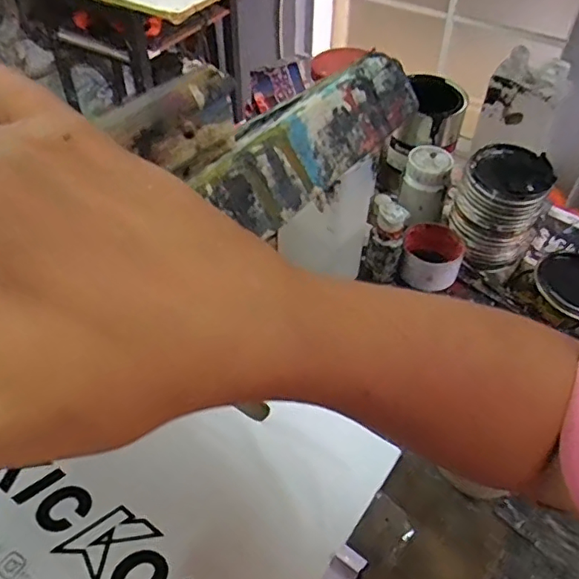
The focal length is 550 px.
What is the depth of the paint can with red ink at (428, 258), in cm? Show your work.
Edge pixels: (432, 223), (432, 292)
Real size ~ 9.0 cm
Apparent size = 292 - 223 = 69 px
Distance from the camera = focal length * real size / apparent size = 550 * 9.0 / 69 = 71.7 cm
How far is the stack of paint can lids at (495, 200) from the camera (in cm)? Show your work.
Edge pixels: (522, 147), (471, 267)
Real size ~ 16.8 cm
Apparent size = sqrt((522 - 471)**2 + (267 - 147)**2) = 130 px
Distance from the camera = focal length * real size / apparent size = 550 * 16.8 / 130 = 71.1 cm
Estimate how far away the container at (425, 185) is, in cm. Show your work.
Edge pixels: (433, 145), (410, 226)
Real size ~ 11.6 cm
Apparent size = sqrt((433 - 410)**2 + (226 - 145)**2) = 84 px
Distance from the camera = focal length * real size / apparent size = 550 * 11.6 / 84 = 76.0 cm
